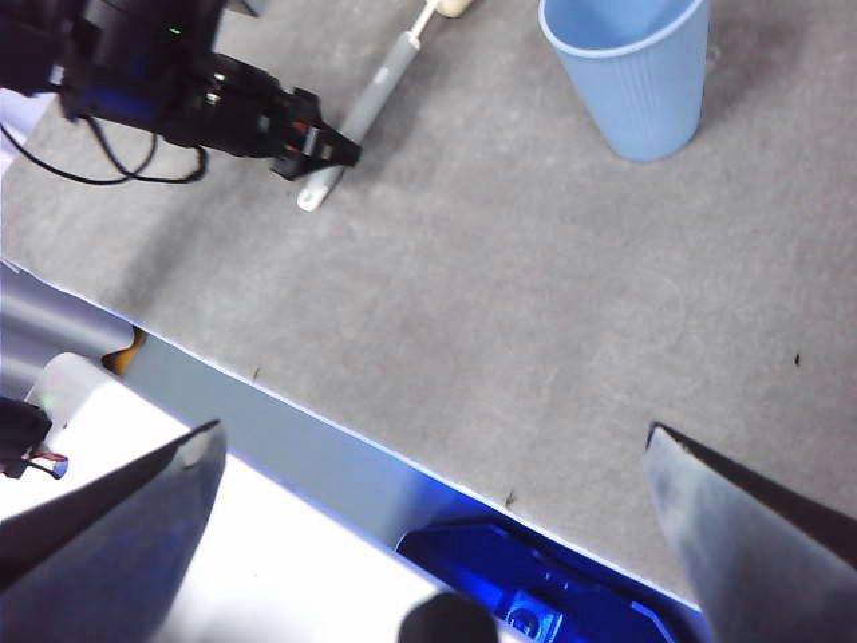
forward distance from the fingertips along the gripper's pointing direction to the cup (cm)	18.9
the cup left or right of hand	right
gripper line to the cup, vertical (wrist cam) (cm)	up: 8.5
